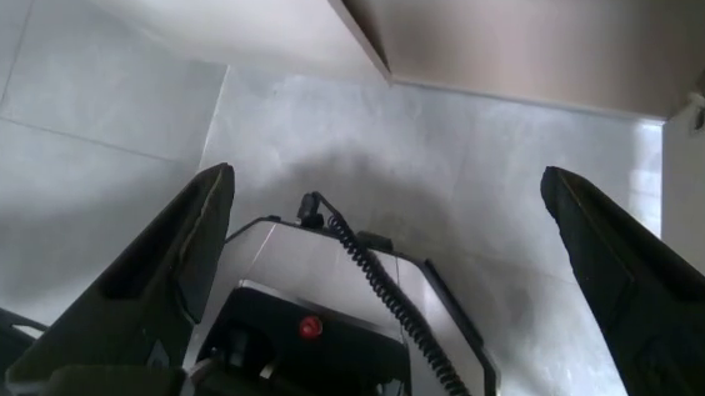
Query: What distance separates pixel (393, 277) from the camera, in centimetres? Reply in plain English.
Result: The camera is separated from pixel (393, 277) by 50.5 centimetres.
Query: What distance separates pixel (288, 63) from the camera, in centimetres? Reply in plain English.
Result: The camera is separated from pixel (288, 63) by 68.0 centimetres.
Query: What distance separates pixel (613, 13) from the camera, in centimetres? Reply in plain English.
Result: The camera is separated from pixel (613, 13) by 52.0 centimetres.
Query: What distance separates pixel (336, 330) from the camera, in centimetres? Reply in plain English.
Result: The camera is separated from pixel (336, 330) by 51.3 centimetres.
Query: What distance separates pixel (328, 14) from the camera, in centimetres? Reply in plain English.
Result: The camera is separated from pixel (328, 14) by 46.0 centimetres.
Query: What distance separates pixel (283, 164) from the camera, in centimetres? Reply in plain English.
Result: The camera is separated from pixel (283, 164) by 85.8 centimetres.
